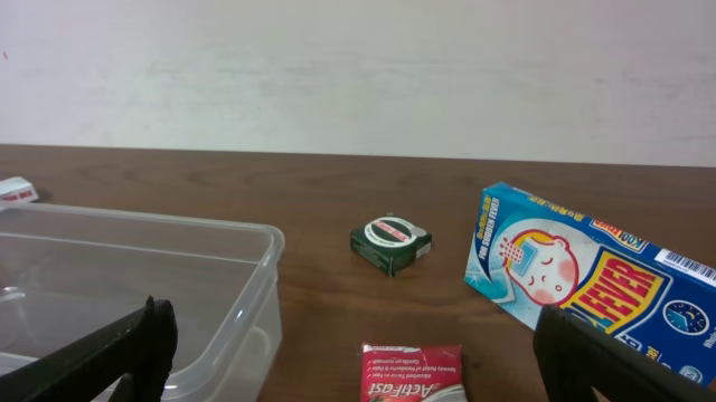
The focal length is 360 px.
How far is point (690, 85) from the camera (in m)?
0.51
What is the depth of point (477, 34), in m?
0.51
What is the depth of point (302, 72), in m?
0.57
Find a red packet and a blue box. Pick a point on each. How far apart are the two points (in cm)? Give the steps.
Red packet: at (411, 374), depth: about 23.1 cm
Blue box: at (553, 257), depth: about 27.1 cm
Offset across the image: about 13.2 cm
Depth offset = 27.1 - 23.1 = 4.0 cm
Total distance = sqrt(offset across the image^2 + depth offset^2) = sqrt(13.2^2 + 4.0^2) = 13.8 cm
